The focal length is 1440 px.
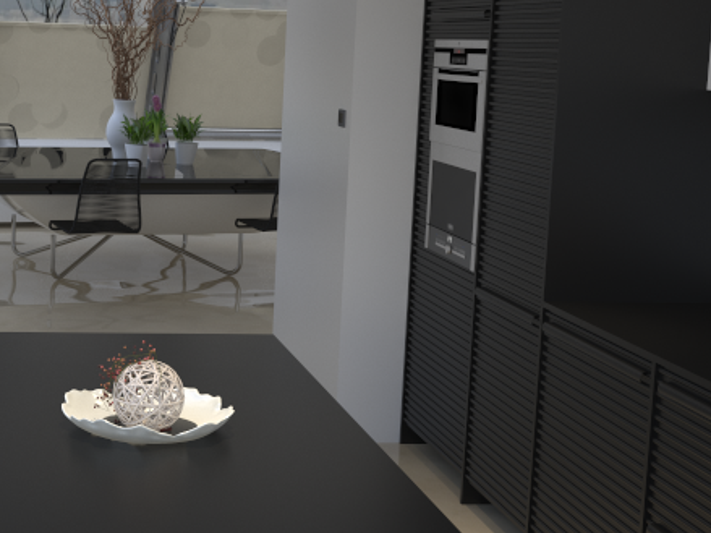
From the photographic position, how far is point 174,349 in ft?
11.6

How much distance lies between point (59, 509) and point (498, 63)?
3062 millimetres

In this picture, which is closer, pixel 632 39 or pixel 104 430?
pixel 104 430

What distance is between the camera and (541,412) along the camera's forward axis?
15.0ft

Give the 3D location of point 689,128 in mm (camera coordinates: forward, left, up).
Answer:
(4572, -1015, 425)

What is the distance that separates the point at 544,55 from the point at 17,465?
2599 mm

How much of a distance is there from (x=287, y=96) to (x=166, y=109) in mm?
5876

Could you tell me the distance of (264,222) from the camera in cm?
940

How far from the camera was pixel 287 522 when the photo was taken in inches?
90.9

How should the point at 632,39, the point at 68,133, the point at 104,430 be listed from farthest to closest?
the point at 68,133, the point at 632,39, the point at 104,430

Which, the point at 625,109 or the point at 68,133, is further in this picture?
the point at 68,133

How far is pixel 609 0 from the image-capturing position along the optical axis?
4443 millimetres

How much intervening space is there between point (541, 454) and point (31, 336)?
5.71 ft

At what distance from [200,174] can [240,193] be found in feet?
1.03

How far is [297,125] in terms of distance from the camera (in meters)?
6.83

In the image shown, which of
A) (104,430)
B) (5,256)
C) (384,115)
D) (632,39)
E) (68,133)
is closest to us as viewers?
(104,430)

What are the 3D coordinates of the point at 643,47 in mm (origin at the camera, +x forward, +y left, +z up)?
(4494, -867, 666)

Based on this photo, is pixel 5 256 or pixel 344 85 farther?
pixel 5 256

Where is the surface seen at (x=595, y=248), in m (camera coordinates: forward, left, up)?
(4.56, -0.73, 0.06)

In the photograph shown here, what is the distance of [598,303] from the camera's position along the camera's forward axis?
4.56 meters

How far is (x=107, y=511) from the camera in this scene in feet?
7.53

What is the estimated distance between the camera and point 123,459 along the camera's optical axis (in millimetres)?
2584

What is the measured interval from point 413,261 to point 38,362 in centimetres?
276
